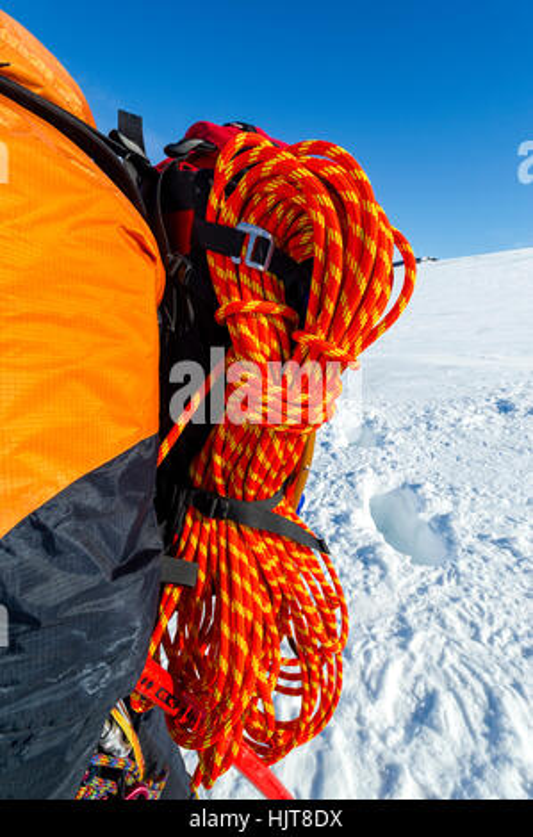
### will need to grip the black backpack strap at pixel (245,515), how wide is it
0.7 inches

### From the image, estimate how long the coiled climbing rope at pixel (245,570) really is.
20.8 inches

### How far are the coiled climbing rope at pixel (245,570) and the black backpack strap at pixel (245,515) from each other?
1.8 inches

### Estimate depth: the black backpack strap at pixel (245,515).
17.9 inches

